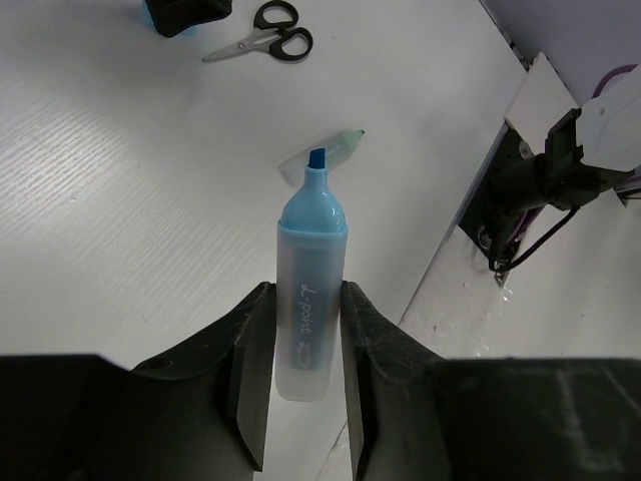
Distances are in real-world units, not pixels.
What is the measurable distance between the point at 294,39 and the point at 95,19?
0.175m

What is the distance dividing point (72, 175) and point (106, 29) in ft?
0.391

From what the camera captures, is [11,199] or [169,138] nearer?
[11,199]

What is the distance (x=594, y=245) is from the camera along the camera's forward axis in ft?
2.106

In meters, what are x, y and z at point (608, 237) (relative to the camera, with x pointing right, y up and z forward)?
(0.496, 0.014, 0.674)

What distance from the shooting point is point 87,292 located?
0.262 m

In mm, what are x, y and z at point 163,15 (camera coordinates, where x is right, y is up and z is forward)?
(-120, 173, 290)

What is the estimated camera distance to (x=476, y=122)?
0.523 meters

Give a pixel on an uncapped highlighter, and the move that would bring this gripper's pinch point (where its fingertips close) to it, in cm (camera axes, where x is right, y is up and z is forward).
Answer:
[309, 230], offset (0.1, 2.1, -1.8)

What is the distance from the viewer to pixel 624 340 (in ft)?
2.131

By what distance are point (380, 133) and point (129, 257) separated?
28.1 centimetres

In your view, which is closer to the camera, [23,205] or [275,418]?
[23,205]

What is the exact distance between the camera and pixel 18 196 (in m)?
0.250

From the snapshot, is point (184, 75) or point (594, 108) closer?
point (184, 75)

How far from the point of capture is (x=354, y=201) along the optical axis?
39.4 cm

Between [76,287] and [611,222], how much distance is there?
31.61 inches

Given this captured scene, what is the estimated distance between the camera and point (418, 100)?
469mm

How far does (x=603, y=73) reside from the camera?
2.027 feet
